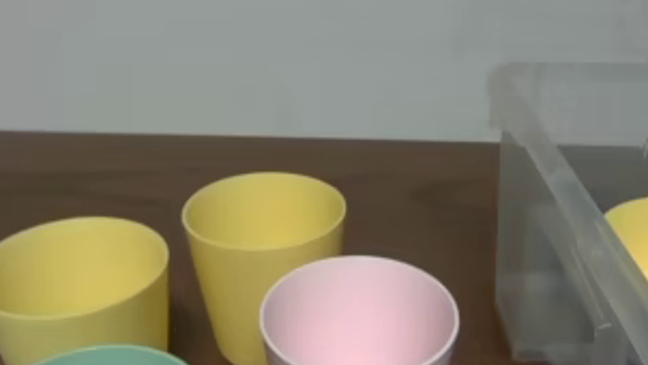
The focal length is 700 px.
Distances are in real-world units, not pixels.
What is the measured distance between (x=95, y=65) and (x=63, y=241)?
0.30 metres

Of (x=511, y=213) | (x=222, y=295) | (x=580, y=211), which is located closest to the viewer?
(x=580, y=211)

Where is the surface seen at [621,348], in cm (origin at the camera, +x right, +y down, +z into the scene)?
(8.4, 4.7, 18.8)

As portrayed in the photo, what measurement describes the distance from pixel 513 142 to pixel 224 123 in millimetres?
353

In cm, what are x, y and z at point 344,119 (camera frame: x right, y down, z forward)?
(1.9, -5.2, 59.8)

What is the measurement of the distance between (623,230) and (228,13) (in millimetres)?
345

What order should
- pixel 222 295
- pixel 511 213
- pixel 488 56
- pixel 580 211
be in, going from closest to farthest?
1. pixel 580 211
2. pixel 222 295
3. pixel 511 213
4. pixel 488 56

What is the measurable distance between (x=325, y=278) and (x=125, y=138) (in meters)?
0.37

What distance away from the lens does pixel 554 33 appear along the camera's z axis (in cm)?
55.1

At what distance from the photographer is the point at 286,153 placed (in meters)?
0.58

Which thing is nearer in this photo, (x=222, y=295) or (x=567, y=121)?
(x=222, y=295)

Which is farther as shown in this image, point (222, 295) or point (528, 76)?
point (528, 76)

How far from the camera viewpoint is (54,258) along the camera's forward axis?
0.32 metres

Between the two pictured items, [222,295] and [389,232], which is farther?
[389,232]

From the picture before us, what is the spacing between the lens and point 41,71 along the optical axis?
600mm

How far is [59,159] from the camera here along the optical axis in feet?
1.89

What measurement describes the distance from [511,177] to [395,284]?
3.49 inches

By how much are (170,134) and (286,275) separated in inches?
14.29

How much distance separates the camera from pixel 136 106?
60.7 cm

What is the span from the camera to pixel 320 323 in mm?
300

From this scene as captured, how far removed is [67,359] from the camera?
242 mm

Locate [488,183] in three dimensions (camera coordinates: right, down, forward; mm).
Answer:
(129, 1, 538)

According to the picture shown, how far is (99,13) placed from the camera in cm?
57.3
